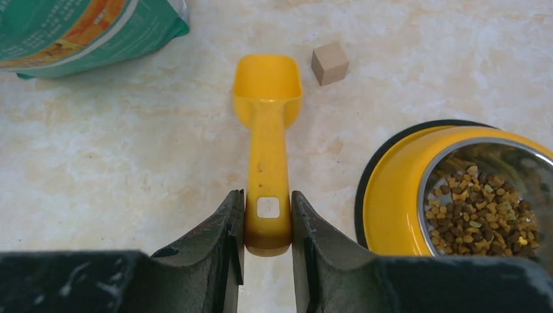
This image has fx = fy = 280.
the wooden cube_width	4 cm
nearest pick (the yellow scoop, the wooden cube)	the yellow scoop
